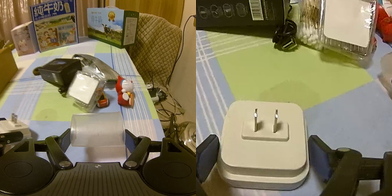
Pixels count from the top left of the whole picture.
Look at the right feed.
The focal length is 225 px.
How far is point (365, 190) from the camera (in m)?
0.149
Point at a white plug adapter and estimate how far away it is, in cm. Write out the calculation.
Pixel: (263, 145)
Edge pixels: (220, 143), (307, 147)
Span in pixels = √((307 - 220)² + (147 - 143)²) = 87 px
Real span ≈ 5.7 cm
Distance from the camera = focal length · real span / span in pixels = 225 · 5.7 / 87 = 14.7 cm
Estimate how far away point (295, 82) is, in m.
0.223
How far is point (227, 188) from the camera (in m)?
0.149
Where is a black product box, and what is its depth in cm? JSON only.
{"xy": [234, 5], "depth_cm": 23.6}
